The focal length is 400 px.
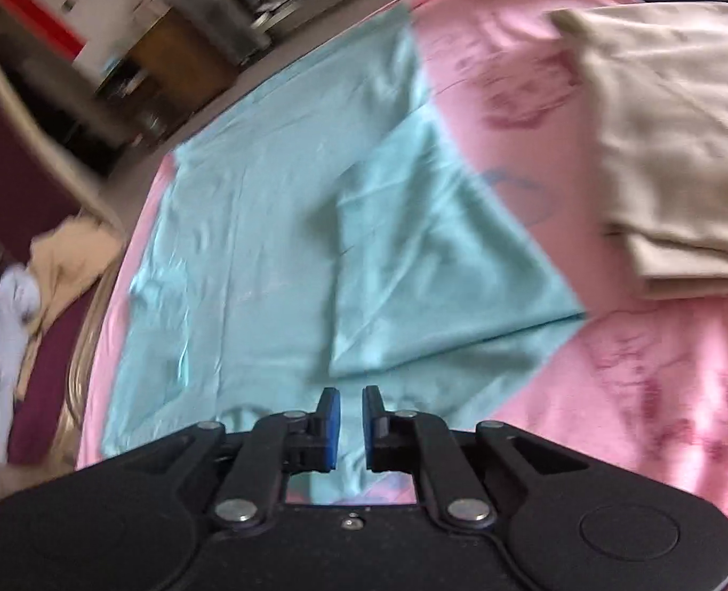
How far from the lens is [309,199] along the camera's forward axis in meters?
0.302

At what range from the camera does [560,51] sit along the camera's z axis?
0.240m

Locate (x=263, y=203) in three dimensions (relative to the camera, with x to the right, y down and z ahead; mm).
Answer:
(-89, -82, 339)

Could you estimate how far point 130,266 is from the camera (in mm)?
467

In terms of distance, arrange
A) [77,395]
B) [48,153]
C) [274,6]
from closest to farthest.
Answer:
1. [77,395]
2. [48,153]
3. [274,6]

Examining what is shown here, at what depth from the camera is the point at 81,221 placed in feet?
1.672

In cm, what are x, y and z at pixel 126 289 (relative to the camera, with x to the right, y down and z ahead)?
(-29.9, -0.9, 43.9)

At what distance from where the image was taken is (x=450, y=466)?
7.0cm

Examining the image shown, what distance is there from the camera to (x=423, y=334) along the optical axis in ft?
0.630

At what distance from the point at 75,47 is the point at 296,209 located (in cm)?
289.3

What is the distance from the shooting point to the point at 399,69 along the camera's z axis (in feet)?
1.077

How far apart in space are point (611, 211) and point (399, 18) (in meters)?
0.383

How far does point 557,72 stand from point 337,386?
26.5cm

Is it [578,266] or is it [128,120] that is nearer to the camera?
[578,266]

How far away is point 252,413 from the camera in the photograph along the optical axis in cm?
22.8

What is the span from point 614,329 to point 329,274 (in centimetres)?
16.8

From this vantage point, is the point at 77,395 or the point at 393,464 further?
the point at 77,395

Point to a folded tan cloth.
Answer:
(688, 147)
